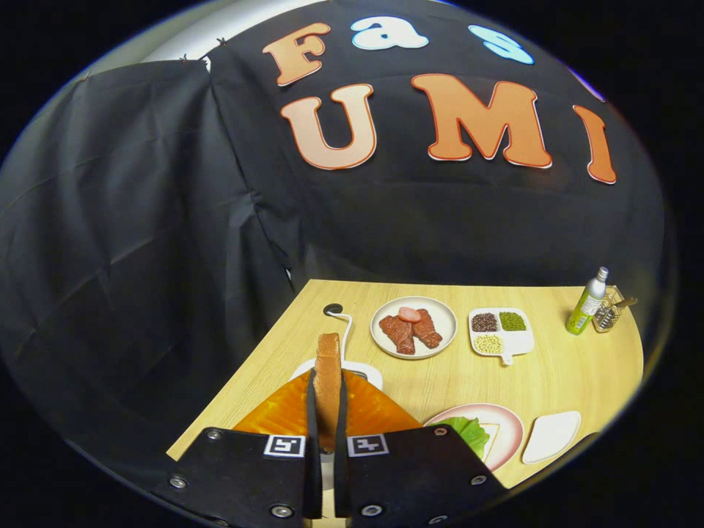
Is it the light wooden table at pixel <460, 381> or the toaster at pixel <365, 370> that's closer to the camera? toaster
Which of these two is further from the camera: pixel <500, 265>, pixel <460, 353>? pixel <500, 265>
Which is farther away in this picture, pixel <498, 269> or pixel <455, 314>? pixel <498, 269>
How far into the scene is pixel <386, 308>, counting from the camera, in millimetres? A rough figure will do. 571
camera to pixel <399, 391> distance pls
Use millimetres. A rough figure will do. 372
